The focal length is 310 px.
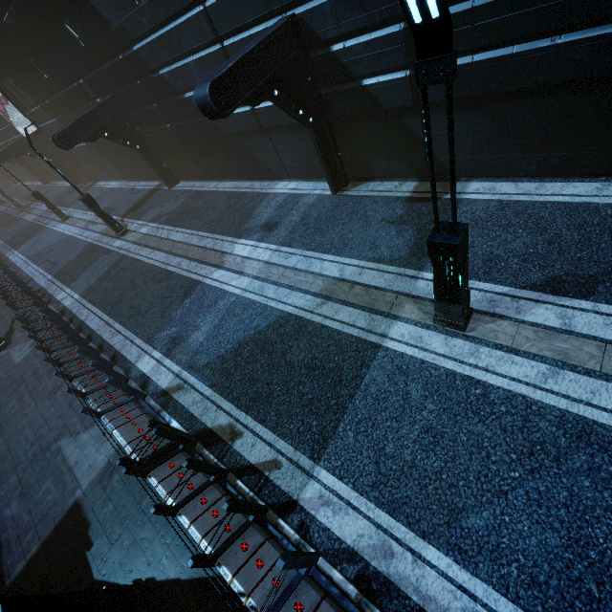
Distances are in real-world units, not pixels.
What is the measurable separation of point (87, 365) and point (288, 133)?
34.8 feet

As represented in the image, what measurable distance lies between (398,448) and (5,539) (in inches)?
394

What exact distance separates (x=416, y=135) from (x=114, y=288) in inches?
522

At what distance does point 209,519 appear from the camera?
545 centimetres

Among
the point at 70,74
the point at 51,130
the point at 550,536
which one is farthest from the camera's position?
the point at 51,130

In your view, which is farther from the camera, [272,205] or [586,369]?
[272,205]

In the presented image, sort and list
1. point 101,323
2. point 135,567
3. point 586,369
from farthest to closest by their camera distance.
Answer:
point 101,323 → point 135,567 → point 586,369

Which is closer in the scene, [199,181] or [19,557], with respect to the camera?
[19,557]

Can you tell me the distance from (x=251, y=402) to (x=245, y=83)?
7.50 metres

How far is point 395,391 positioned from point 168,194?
1753cm

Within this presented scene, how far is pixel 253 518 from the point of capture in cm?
538

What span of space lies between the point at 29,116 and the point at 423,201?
1206 inches

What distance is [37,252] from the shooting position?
21234 mm

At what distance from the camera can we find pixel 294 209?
11648mm

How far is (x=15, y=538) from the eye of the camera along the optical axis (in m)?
7.56

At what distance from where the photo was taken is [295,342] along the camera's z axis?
7.82 m

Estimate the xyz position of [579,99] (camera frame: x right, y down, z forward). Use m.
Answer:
(5.69, -4.28, 6.35)

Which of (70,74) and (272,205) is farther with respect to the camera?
(70,74)

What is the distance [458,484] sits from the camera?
487 centimetres

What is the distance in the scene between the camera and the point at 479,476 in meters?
4.82

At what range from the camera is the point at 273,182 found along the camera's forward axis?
1373 cm

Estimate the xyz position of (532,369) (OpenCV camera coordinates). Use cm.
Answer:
(401, 113, 543)

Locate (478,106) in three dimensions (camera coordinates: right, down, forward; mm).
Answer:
(4178, -4826, 7406)
